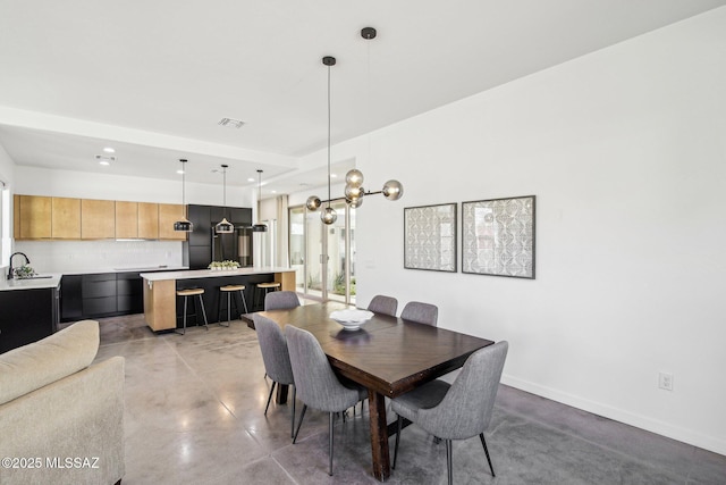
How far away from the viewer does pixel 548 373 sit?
10.7 ft

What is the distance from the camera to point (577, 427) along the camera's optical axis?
2752 millimetres

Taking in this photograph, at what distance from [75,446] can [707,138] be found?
4.30 metres

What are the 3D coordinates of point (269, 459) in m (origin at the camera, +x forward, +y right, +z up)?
(2.36, -0.63, -1.46)

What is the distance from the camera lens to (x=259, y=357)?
14.6 ft

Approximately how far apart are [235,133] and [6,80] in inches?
92.3

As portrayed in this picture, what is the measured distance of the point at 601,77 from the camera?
2.94m

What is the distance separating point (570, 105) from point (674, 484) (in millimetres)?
2871

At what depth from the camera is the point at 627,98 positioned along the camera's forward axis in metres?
2.81

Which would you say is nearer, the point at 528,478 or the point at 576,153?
the point at 528,478

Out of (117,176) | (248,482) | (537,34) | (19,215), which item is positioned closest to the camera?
(248,482)

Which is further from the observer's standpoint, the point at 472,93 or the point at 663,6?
the point at 472,93

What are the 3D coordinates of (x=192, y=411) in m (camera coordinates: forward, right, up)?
(3.02, -1.47, -1.46)

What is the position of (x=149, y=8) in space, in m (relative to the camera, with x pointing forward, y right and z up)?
(2.39, -1.46, 1.60)

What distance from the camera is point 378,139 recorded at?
5.02 meters

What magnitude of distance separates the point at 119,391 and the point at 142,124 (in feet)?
12.8

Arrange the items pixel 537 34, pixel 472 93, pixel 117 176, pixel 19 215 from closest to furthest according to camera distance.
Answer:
pixel 537 34, pixel 472 93, pixel 19 215, pixel 117 176

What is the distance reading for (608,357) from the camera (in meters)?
2.90

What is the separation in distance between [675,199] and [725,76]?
860mm

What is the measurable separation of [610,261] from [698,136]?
3.47 ft

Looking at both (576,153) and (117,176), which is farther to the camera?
(117,176)

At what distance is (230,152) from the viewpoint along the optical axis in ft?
19.0

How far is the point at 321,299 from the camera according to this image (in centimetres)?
860
